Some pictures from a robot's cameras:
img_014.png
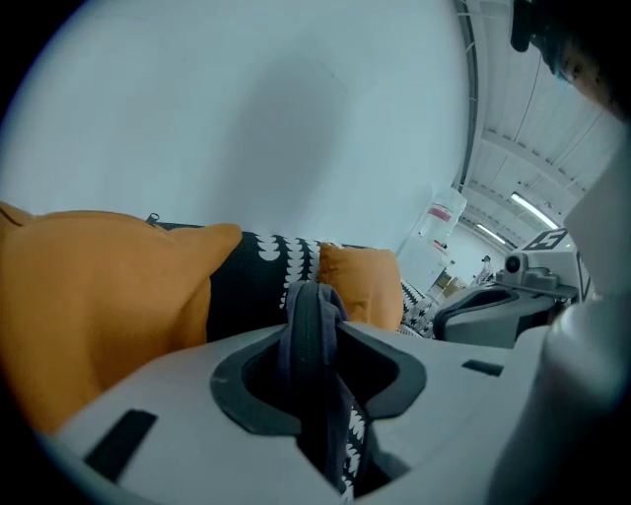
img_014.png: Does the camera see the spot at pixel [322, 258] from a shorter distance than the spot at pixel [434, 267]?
yes
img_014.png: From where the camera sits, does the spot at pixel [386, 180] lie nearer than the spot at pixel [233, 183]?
no
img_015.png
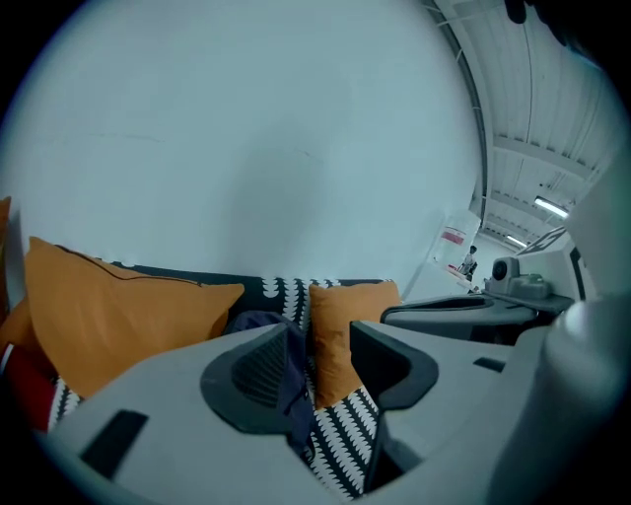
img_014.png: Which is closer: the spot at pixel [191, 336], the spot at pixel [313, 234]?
the spot at pixel [191, 336]
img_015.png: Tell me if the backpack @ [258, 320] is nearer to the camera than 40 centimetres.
yes
